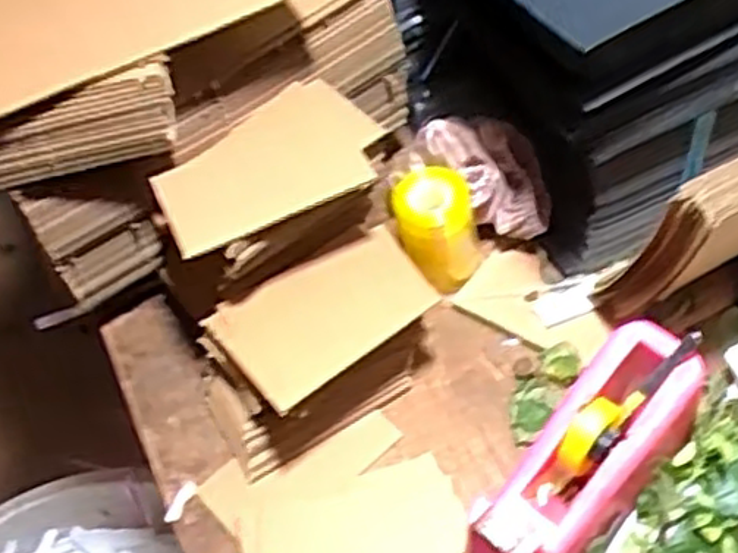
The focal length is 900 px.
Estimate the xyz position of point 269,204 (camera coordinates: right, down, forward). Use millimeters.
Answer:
(-67, -49, 636)

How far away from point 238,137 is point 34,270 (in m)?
1.525

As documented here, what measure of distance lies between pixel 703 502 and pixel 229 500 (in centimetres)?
34.5

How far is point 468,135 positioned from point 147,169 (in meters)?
0.270

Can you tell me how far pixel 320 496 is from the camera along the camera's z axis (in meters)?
0.677

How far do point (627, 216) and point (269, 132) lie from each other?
286 mm

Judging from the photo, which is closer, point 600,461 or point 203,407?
point 600,461

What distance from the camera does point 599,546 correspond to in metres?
0.586

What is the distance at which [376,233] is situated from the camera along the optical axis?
0.714 m

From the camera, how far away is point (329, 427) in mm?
697

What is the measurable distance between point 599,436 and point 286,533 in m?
0.250

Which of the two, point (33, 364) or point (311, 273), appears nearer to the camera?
point (311, 273)

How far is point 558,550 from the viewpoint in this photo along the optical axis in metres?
0.551

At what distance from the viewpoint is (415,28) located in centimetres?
77.6

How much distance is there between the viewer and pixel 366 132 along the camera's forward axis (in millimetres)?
689

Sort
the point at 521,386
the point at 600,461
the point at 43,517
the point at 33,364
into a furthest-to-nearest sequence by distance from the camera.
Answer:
the point at 33,364, the point at 43,517, the point at 521,386, the point at 600,461

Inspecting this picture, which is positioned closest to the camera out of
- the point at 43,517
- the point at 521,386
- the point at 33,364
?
the point at 521,386

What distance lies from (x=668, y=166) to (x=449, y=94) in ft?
0.726

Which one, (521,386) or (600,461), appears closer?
(600,461)

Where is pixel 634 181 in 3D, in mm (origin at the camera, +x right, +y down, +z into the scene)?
(203, -73, 674)

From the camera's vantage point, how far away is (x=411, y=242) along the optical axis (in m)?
0.734

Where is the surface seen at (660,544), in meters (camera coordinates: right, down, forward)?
(0.196, 0.181, 0.583)

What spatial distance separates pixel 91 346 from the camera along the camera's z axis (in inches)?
81.43
